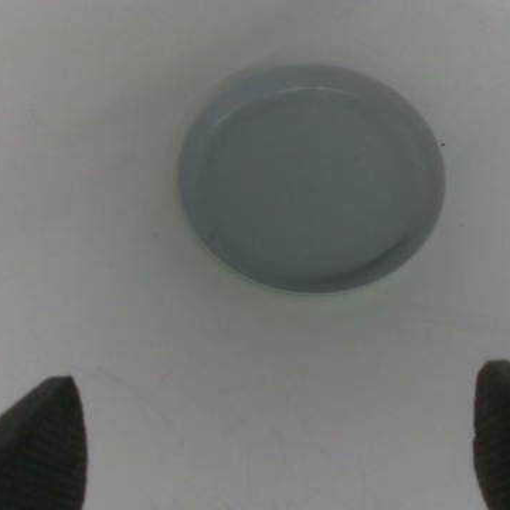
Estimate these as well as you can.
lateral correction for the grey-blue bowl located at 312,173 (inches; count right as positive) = 1.3
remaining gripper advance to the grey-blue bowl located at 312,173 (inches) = 14.6
